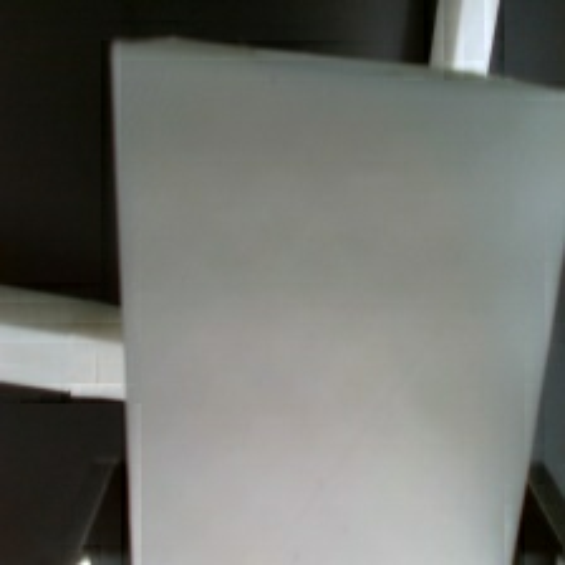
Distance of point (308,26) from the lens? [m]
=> 0.235m
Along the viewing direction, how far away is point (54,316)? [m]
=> 0.231m
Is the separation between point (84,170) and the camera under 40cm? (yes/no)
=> yes
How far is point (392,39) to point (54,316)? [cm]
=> 21.9cm
